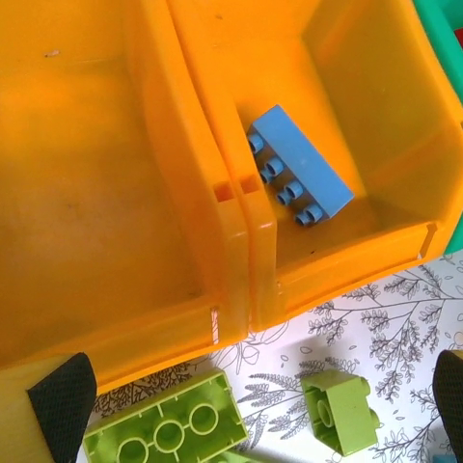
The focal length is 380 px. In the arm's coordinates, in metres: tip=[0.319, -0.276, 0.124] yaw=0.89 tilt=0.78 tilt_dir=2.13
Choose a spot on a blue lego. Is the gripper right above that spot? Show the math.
Blue lego: at (289, 164)
Going straight down, the gripper lands at: (209, 357)
Offset right in the picture ≈ 0.038 m
Offset up in the picture ≈ 0.093 m
Picture right, in the arm's axes = (cos(yaw), sin(yaw)) = (cos(0.89), sin(0.89)) = (0.629, 0.777)
Picture up, in the arm's axes = (-sin(yaw), cos(yaw)) = (-0.777, 0.629)
Move = offset right * picture right + offset up * picture up = 0.038 * (0.629, 0.777) + 0.093 * (-0.777, 0.629) = (-0.048, 0.088) m
Goal = tip + move = (0.319, -0.276) + (-0.048, 0.088) = (0.271, -0.188) m
Length of the move = sqrt((-0.048)^2 + 0.088^2) = 0.100 m
Lined up (within 0.02 m)? 0.100 >= 0.02, so no
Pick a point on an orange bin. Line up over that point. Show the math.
Orange bin: at (350, 67)
Going straight down, the gripper lands at: (209, 357)
Offset right in the picture ≈ 0.079 m
Offset up in the picture ≈ 0.162 m
Picture right, in the arm's axes = (cos(yaw), sin(yaw)) = (cos(0.89), sin(0.89)) = (0.629, 0.777)
Picture up, in the arm's axes = (-sin(yaw), cos(yaw)) = (-0.777, 0.629)
Move = offset right * picture right + offset up * picture up = 0.079 * (0.629, 0.777) + 0.162 * (-0.777, 0.629) = (-0.076, 0.163) m
Goal = tip + move = (0.319, -0.276) + (-0.076, 0.163) = (0.243, -0.113) m
Length of the move = sqrt((-0.076)^2 + 0.163^2) = 0.180 m
Already lined up (within 0.02 m)? 0.180 >= 0.02, so no
